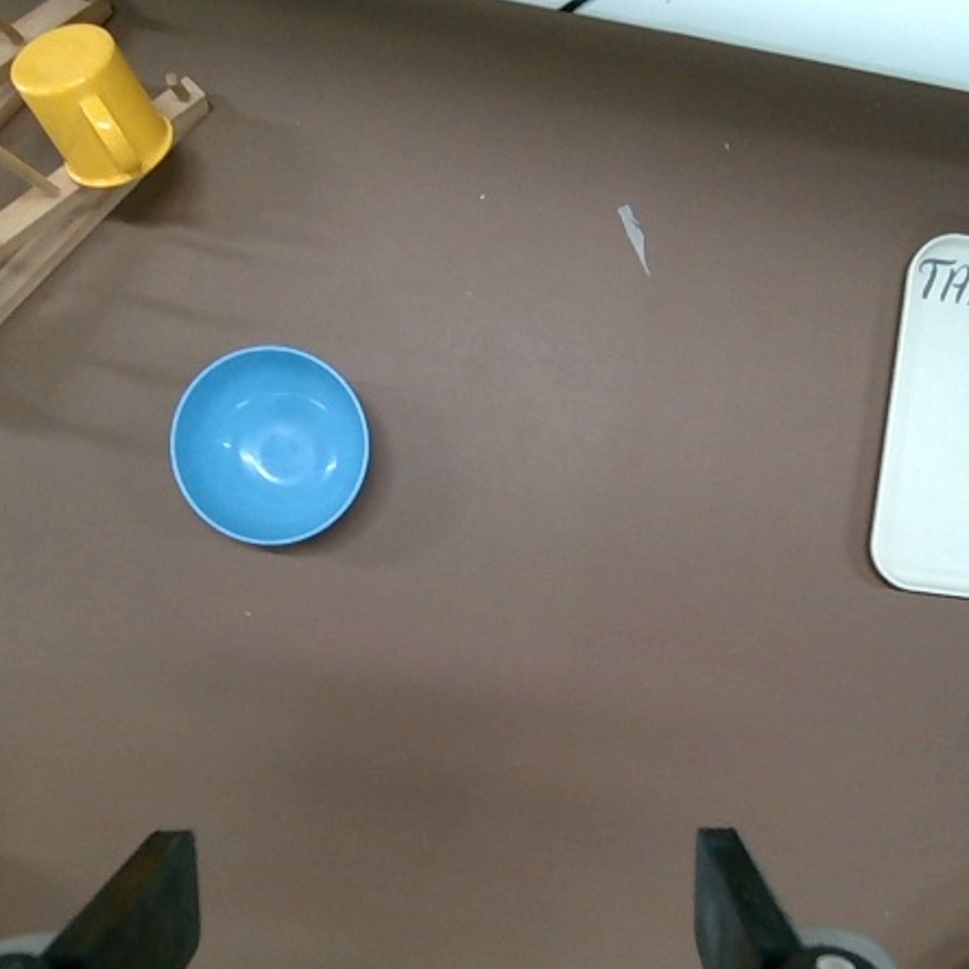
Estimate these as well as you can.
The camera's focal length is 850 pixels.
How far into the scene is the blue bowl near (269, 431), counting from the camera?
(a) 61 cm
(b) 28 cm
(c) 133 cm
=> a
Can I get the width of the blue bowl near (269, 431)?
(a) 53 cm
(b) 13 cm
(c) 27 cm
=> b
